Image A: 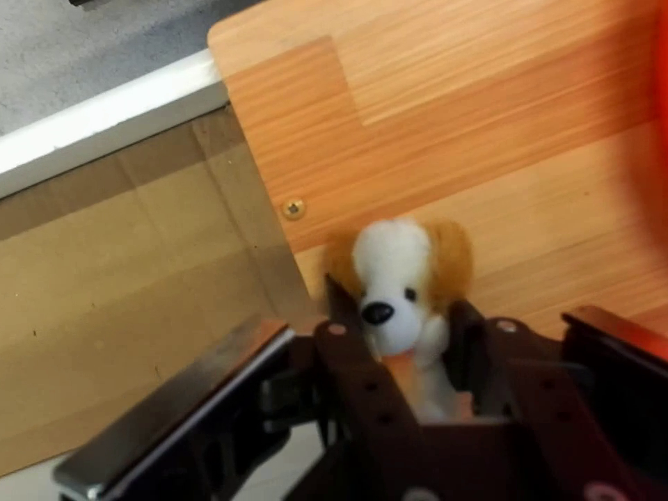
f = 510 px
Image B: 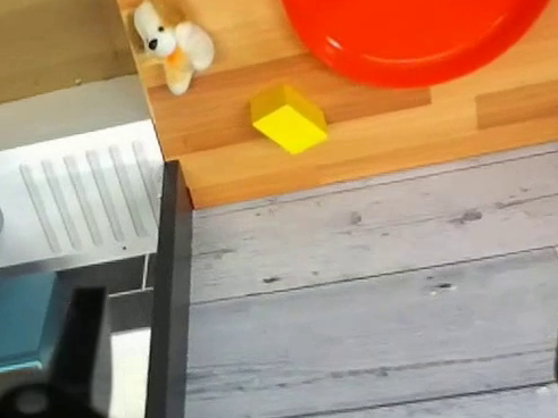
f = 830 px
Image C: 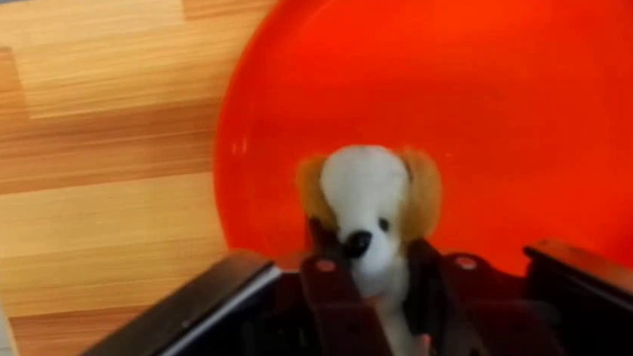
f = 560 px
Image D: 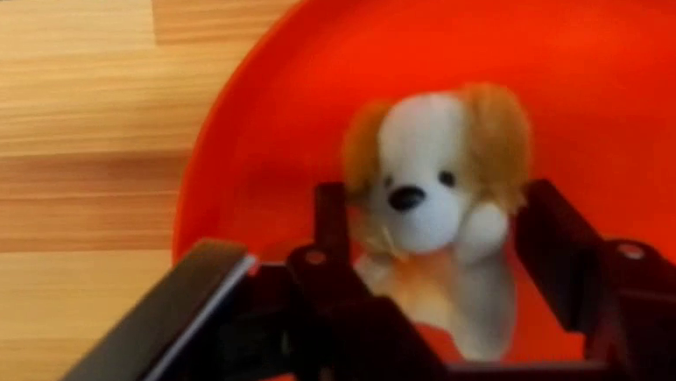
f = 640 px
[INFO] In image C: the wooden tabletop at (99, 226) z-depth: 23 cm
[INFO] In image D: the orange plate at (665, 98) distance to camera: 16 cm
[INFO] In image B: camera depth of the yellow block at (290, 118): 57 cm
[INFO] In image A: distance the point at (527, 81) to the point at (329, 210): 7 cm
